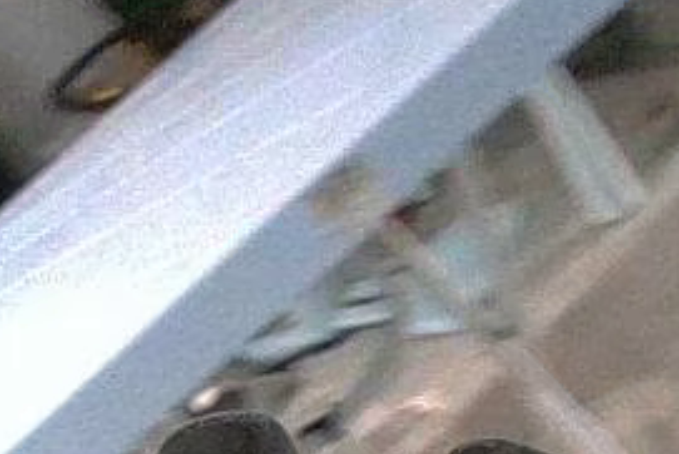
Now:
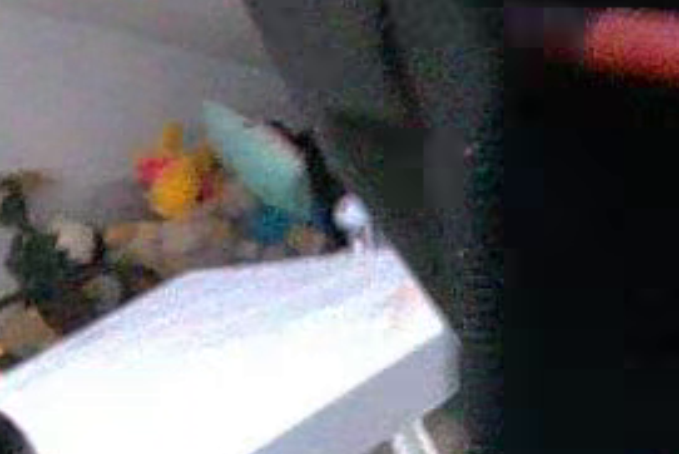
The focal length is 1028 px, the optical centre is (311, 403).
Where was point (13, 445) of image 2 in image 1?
on the gripper
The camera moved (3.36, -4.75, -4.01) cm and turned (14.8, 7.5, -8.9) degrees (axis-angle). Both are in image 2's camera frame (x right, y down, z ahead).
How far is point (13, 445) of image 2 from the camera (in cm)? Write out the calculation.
In image 1: it moves with the camera, so can't triangulate
Depth ≈ 9.3 cm
